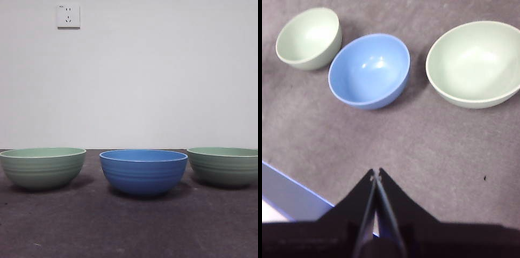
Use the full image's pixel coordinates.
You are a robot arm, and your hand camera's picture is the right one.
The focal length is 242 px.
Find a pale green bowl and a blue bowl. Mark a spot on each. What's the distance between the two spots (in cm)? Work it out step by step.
Pale green bowl: at (309, 37), depth ≈ 51.8 cm
Blue bowl: at (369, 71), depth ≈ 44.4 cm
Gap across the image ≈ 15.7 cm
Depth gap = 51.8 - 44.4 = 7.4 cm
Total distance = sqrt(gap across the image^2 + depth gap^2) = sqrt(15.7^2 + 7.4^2) = 17.4 cm
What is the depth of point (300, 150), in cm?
42.6
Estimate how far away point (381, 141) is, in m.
0.386
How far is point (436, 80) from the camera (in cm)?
36.0
